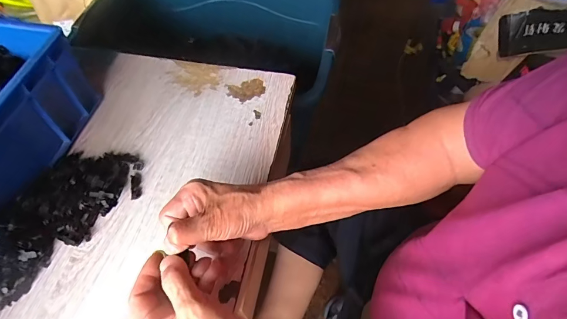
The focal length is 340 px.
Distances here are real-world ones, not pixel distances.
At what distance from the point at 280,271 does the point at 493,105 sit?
1.334 feet

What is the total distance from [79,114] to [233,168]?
0.786ft

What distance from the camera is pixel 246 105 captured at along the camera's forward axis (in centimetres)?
52.3

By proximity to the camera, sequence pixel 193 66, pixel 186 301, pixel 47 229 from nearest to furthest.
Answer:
pixel 186 301 → pixel 47 229 → pixel 193 66

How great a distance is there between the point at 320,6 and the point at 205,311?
2.468 feet

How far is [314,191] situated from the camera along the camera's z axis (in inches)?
13.82

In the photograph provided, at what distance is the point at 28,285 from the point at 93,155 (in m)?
0.18

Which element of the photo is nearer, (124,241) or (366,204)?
(366,204)

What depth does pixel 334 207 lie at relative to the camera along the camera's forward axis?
1.197ft

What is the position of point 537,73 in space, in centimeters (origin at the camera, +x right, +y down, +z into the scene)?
(20.9, -7.1, 28.3)

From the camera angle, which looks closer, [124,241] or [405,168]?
[405,168]

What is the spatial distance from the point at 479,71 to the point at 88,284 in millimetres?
968

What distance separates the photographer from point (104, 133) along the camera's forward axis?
1.643ft

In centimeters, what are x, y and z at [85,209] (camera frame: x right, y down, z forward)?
(-24.6, 6.2, 42.7)

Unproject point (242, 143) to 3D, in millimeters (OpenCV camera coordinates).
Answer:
(-57, -23, 484)

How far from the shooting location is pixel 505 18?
0.78 metres

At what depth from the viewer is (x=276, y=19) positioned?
2.901ft

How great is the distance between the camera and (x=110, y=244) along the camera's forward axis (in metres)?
0.41

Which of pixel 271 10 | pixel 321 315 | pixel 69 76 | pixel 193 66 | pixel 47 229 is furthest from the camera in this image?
pixel 321 315

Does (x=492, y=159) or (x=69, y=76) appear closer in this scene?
(x=492, y=159)

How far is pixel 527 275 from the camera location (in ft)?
0.75

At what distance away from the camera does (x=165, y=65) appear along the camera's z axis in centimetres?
57.3

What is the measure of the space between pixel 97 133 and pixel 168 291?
30.7 centimetres
